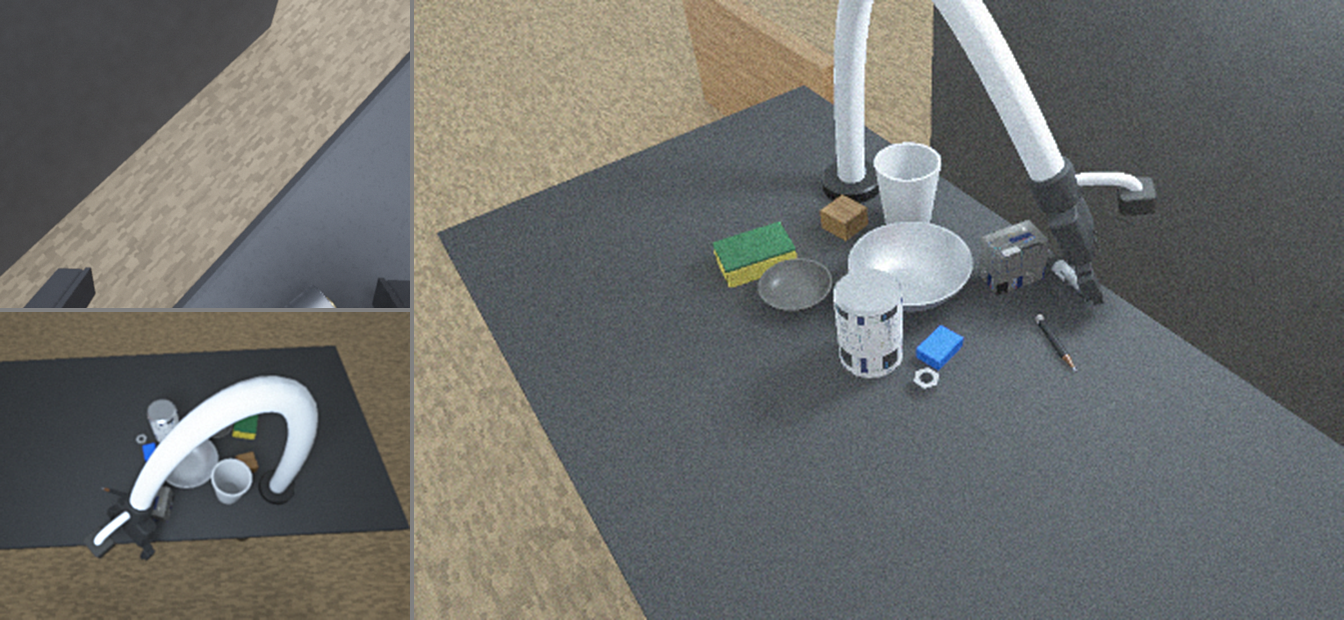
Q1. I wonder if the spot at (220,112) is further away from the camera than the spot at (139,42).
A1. Yes

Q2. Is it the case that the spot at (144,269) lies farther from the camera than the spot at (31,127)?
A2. Yes

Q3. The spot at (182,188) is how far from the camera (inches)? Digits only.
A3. 33.4

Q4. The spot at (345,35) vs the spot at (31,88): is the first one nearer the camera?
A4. No

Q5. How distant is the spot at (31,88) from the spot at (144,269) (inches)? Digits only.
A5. 22.7

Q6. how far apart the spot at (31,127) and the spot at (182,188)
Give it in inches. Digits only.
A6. 17.8

